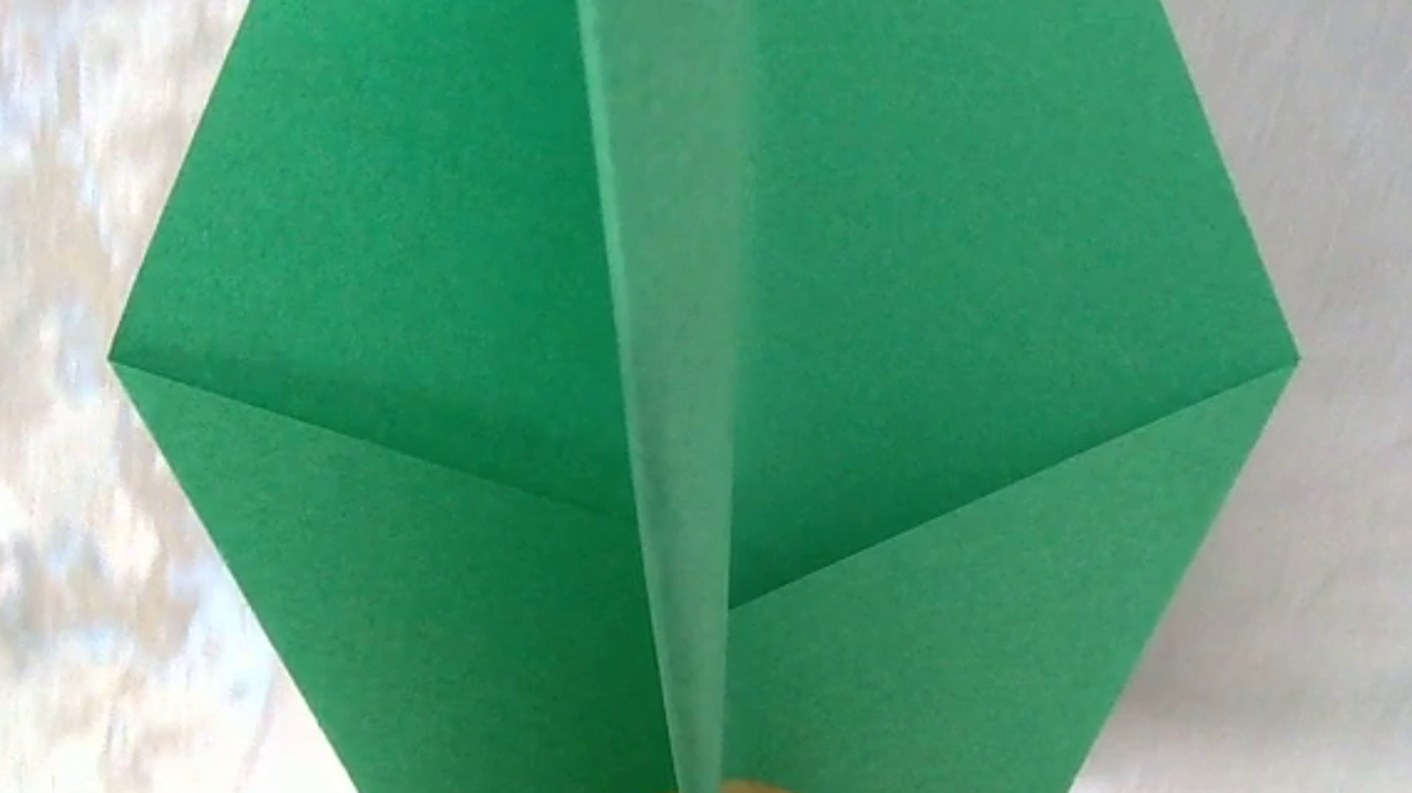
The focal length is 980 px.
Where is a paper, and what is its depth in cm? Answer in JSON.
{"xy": [841, 513], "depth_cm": 8.3}
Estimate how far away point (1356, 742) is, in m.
0.11
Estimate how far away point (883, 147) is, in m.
0.08
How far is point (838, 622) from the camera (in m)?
0.08
